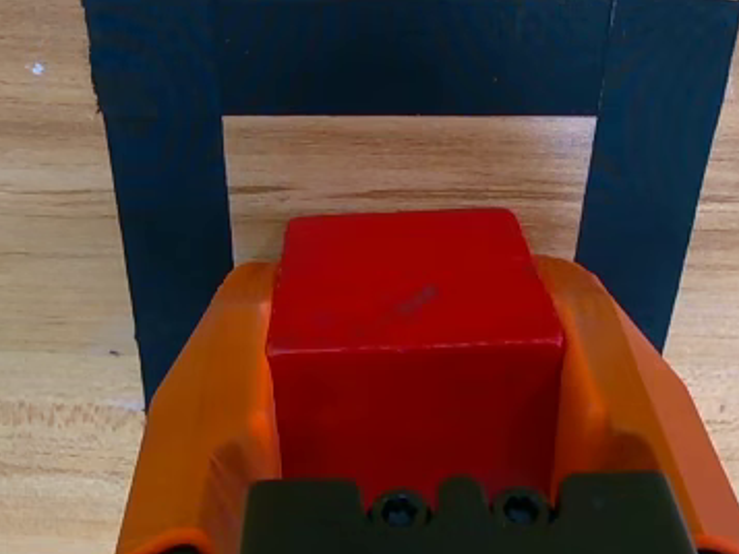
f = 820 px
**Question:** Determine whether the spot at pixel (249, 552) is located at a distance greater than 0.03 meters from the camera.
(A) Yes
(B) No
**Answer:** (A)

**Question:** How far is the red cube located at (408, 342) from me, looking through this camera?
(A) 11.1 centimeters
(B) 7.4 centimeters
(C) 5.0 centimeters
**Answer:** (A)

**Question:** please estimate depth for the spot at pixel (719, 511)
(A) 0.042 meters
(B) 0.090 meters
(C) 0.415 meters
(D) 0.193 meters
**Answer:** (B)

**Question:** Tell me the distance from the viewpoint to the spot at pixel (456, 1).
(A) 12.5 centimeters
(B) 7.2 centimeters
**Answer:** (A)

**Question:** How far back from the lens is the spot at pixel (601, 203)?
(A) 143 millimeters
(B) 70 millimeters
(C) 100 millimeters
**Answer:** (A)

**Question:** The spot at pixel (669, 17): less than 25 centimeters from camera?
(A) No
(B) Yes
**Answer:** (B)

